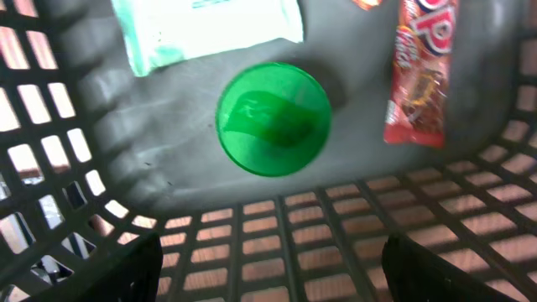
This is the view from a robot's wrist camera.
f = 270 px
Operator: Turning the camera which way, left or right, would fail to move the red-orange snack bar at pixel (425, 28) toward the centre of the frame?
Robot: left
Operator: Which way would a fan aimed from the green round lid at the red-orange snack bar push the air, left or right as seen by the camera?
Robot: right
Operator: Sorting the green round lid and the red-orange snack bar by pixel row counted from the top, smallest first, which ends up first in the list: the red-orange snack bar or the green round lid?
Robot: the red-orange snack bar
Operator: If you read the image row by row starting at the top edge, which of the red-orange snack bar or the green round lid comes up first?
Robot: the red-orange snack bar
